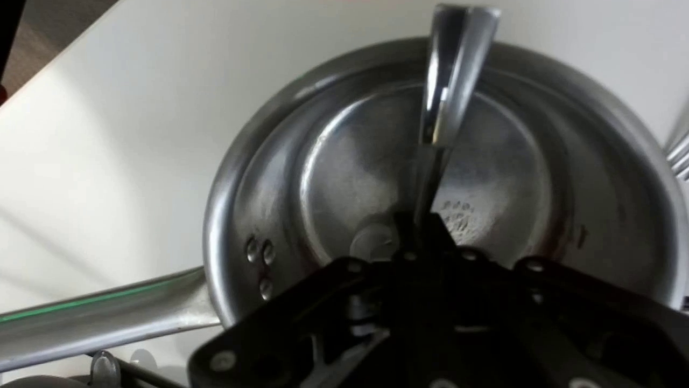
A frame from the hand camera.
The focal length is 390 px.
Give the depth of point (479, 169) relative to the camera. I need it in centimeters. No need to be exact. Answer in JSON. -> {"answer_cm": 18}
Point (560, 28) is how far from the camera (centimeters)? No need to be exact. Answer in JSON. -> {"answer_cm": 18}
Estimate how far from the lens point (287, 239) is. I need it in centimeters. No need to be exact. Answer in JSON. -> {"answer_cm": 19}
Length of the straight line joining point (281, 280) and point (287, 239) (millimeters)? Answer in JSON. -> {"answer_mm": 20}
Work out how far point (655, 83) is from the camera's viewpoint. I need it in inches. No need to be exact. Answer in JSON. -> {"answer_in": 7}
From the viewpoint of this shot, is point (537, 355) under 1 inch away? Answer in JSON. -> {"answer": false}
